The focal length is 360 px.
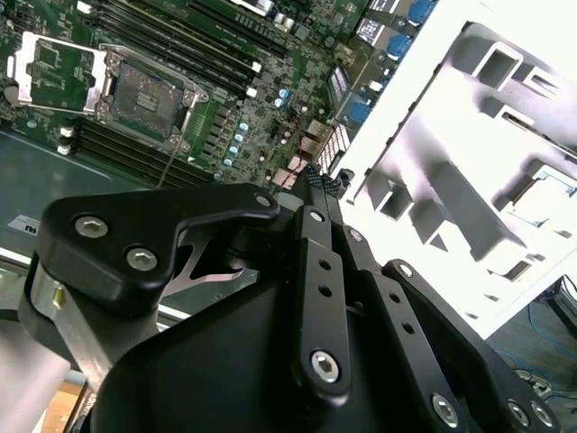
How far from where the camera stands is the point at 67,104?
340 mm

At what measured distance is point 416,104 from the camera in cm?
34.6

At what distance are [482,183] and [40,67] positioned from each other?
453 millimetres

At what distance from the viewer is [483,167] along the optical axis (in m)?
0.375

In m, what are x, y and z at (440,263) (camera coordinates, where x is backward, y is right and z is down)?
(-0.452, 0.195, 0.062)

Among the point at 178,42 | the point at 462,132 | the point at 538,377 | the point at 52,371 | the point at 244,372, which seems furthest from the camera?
the point at 538,377

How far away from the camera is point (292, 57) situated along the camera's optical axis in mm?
312

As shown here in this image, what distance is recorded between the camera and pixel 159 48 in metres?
0.310

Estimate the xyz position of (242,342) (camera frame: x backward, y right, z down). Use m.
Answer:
(-0.069, -0.008, 0.025)

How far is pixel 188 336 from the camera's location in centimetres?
6.5

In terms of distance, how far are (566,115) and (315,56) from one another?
251 mm

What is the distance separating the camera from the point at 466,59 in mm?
306

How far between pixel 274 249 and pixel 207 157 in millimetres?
269

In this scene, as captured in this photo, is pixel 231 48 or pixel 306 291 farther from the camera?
pixel 231 48

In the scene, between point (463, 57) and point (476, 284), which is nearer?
point (463, 57)

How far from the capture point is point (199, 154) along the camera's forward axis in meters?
0.362

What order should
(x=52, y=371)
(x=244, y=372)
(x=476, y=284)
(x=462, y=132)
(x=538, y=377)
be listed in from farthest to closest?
(x=538, y=377), (x=476, y=284), (x=52, y=371), (x=462, y=132), (x=244, y=372)

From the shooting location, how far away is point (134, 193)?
89 millimetres

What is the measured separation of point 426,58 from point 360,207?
0.247 metres

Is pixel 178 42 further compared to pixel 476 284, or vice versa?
pixel 476 284

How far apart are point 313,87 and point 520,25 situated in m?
0.184

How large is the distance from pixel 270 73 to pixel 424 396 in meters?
0.302

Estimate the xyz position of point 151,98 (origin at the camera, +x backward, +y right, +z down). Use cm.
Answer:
(-33.3, -12.6, -10.8)
